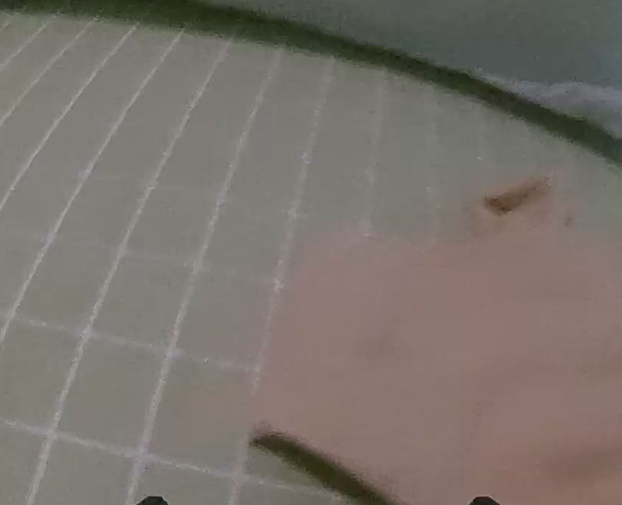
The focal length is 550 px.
Q: Is there a pink garment in view?
A: yes
Q: The surface at (135, 404) to the surface at (14, 224), how far? Reply in plain English.
A: It's about 0.114 m.
Q: Give the pixel coordinates of the green checked sheet.
A: (28, 285)
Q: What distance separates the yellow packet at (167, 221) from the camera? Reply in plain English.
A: I don't see a yellow packet.
